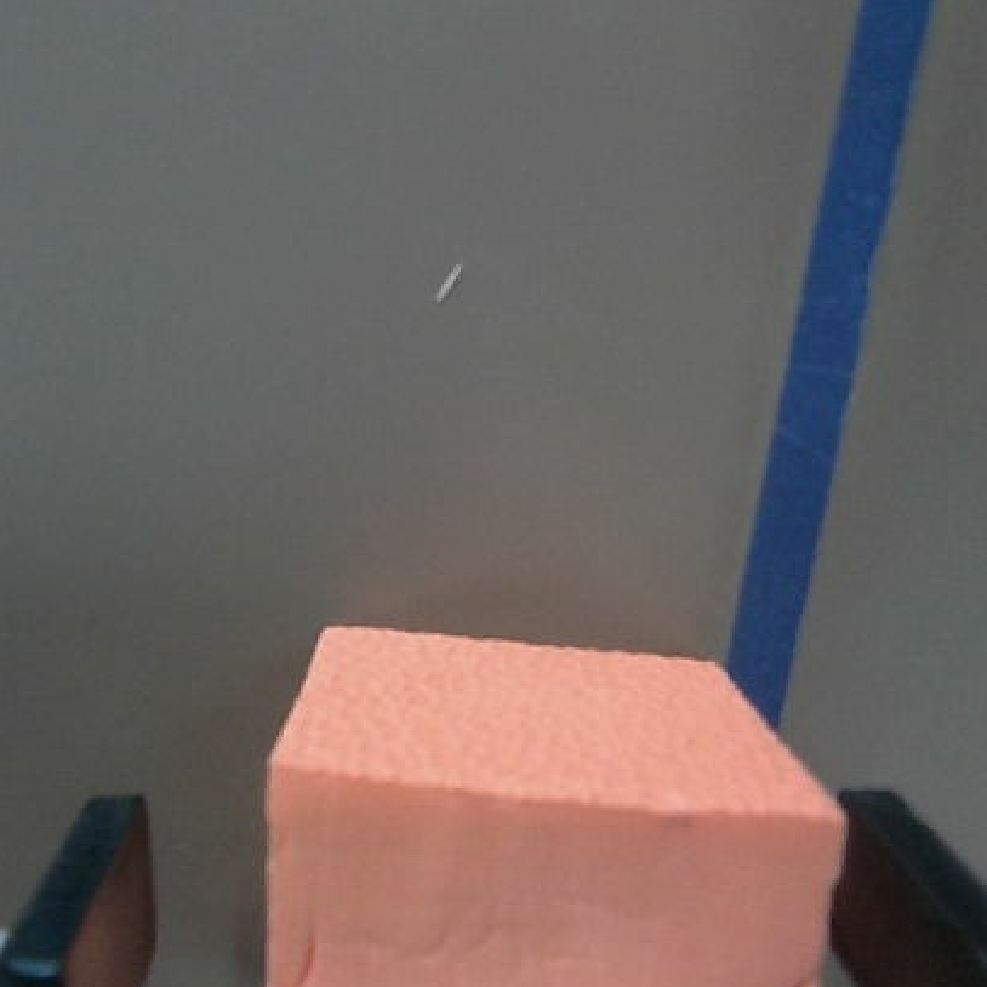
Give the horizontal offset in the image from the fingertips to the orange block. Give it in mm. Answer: 5 to the right
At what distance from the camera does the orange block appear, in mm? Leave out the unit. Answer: 115
